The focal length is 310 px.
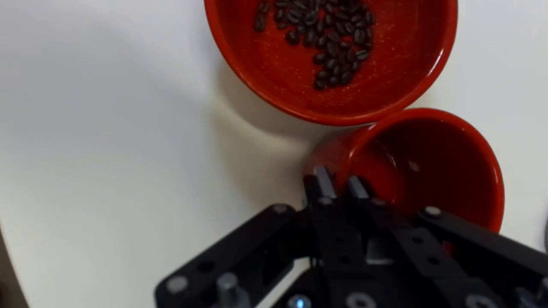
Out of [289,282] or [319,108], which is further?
[289,282]

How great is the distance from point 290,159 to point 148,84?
0.385ft

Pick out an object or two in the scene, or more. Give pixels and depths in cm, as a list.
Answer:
- cup (449, 163): 18.4 cm
- red bowl (402, 64): 22.4 cm

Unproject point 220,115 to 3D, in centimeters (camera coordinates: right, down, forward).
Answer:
(-4.0, -2.9, 23.3)

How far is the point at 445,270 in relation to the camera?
0.279ft

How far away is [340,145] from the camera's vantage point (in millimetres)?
175

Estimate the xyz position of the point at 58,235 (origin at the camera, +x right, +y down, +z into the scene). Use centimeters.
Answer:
(-14.8, 5.5, 21.5)

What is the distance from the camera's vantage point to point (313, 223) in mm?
112

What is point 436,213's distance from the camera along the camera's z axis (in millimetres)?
120

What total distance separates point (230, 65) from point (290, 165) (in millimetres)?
96

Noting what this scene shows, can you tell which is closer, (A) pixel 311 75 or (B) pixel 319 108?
(B) pixel 319 108

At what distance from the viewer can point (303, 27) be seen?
234 mm

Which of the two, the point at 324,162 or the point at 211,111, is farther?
the point at 211,111

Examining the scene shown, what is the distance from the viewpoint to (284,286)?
0.23 m

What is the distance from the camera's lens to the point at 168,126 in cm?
22.8

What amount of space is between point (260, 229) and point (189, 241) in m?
0.13

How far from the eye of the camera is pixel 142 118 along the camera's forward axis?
0.741 feet

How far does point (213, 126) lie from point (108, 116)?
74 millimetres
